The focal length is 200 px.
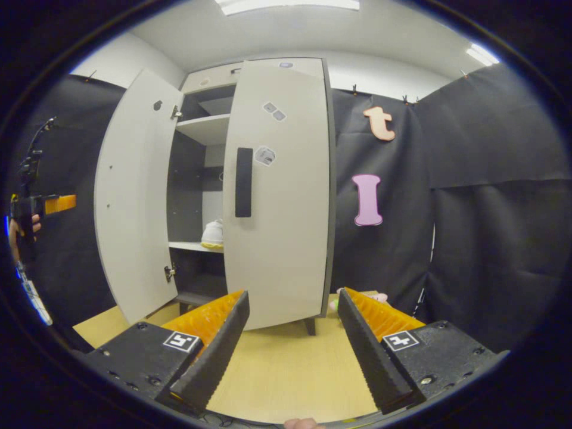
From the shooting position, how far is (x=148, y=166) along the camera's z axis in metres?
0.415

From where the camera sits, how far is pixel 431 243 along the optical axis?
2.942ft

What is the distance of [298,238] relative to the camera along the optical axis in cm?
43.7

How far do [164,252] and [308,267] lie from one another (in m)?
0.428

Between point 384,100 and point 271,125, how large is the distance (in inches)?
43.05

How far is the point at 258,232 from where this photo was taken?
1.365 ft

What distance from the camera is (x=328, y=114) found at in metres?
0.445

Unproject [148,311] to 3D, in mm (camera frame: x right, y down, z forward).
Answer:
(-382, 297, 352)

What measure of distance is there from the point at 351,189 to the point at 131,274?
104.0 cm

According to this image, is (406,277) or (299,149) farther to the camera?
(406,277)

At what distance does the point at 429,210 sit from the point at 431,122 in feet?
2.063

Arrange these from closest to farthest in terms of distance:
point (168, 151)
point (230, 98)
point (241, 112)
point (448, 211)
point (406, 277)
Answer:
point (241, 112)
point (168, 151)
point (230, 98)
point (448, 211)
point (406, 277)

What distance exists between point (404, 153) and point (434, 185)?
281 millimetres

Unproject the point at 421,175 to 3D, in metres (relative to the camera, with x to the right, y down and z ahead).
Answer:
(0.800, -0.269, 0.899)

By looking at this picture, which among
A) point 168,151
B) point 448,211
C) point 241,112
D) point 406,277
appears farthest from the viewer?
point 406,277

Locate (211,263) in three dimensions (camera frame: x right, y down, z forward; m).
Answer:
(-0.320, 0.234, 0.752)

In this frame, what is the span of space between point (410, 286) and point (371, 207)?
0.640 metres

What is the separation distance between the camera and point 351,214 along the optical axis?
0.982 metres

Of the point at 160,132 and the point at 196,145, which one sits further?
the point at 196,145

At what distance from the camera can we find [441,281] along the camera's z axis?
769mm

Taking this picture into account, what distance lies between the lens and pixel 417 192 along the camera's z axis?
91.2cm

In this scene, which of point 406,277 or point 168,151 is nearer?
point 168,151

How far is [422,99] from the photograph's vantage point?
782 millimetres
